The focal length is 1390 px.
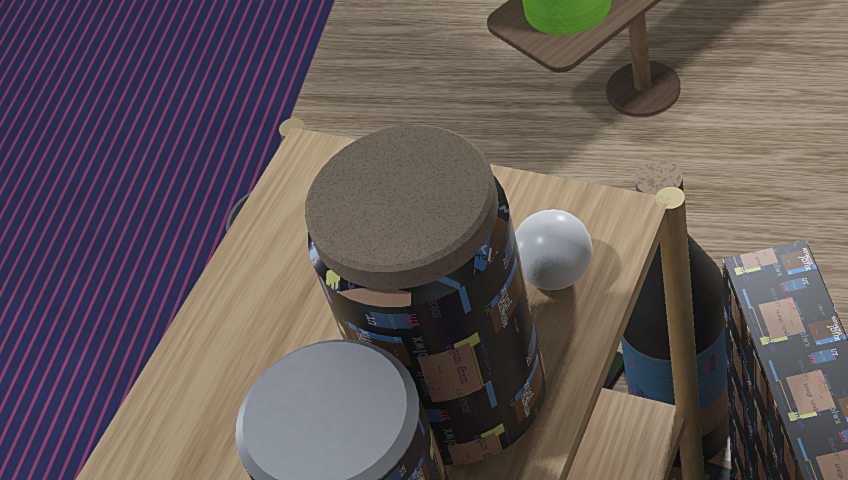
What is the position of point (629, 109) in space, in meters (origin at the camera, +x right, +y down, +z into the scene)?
(0.197, -0.125, 1.335)

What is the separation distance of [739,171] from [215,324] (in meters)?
0.683

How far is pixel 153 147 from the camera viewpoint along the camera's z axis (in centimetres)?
241.9

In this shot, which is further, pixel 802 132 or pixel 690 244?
pixel 802 132

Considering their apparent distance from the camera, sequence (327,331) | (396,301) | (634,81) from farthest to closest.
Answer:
(634,81) > (327,331) > (396,301)

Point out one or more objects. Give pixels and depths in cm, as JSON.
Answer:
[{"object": "ball", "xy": [553, 249], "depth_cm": 66.8}]

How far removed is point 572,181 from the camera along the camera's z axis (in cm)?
74.0

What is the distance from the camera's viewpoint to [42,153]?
246.4cm

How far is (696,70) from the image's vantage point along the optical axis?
1.362m

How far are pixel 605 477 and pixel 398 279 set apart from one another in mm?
366

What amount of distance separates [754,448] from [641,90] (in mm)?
498

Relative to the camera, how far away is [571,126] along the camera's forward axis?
1.346 m

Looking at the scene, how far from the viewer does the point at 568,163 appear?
4.320 ft

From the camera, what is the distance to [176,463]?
26.55 inches

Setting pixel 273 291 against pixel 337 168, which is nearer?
pixel 337 168

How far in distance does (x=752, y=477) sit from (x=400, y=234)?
52.7cm

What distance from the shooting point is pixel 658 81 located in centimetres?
135.1

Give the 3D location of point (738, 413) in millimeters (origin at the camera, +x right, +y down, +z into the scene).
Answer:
(220, 122, 975)
